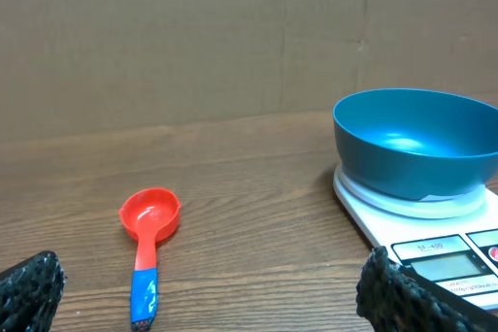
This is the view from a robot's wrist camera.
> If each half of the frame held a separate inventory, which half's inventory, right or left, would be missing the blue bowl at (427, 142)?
Left.
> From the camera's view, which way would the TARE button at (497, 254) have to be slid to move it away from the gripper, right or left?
Right.
